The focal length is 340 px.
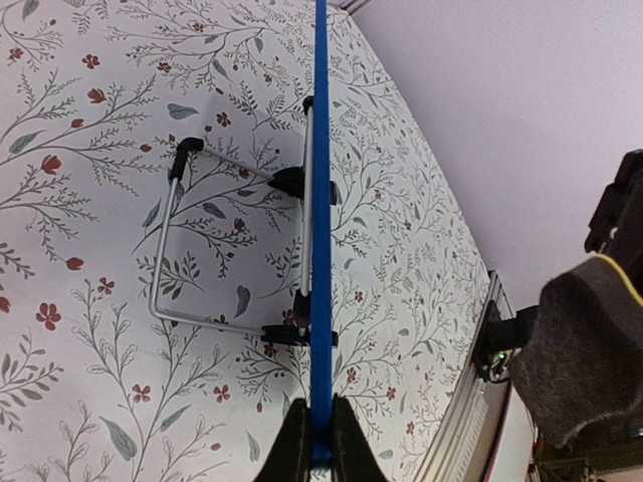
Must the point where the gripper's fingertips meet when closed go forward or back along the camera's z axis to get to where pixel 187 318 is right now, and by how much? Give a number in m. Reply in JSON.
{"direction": "forward", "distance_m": 0.137}

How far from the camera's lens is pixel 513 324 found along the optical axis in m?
0.577

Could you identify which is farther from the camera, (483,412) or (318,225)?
(483,412)

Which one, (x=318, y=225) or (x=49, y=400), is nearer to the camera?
(x=318, y=225)

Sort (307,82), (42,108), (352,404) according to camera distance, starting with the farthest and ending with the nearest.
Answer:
(307,82) > (352,404) > (42,108)

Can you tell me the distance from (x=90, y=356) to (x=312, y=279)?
176 mm

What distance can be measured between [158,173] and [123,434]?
0.195 metres

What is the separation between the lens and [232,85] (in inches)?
13.29

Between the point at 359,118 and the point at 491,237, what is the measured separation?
1.492ft

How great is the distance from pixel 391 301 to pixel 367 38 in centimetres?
62.8

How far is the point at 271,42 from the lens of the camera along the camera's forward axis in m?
0.413

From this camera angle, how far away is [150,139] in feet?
0.828

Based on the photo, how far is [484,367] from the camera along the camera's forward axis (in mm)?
550

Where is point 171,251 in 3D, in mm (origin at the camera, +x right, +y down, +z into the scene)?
(-110, 11, 241)

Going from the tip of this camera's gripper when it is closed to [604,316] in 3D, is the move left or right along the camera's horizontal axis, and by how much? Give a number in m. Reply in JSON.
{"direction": "right", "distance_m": 0.063}

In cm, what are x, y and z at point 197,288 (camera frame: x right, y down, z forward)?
(-9.2, 3.9, 24.7)

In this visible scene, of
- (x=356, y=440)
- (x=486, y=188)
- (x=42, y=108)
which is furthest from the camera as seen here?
(x=486, y=188)

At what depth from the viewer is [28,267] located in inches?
6.37

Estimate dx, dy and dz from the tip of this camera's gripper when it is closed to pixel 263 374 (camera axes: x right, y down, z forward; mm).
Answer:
(-45, 60, 169)

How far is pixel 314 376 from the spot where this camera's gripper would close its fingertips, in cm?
1.8

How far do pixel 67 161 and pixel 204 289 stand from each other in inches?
5.65

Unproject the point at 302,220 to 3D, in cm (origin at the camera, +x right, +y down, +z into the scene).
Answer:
(-1.6, -1.6, 34.3)

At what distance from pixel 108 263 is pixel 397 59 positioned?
2.398 ft

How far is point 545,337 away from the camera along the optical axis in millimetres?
79

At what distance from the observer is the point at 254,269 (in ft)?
0.952

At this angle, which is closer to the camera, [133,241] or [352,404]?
[133,241]

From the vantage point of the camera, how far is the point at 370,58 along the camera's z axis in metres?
0.637
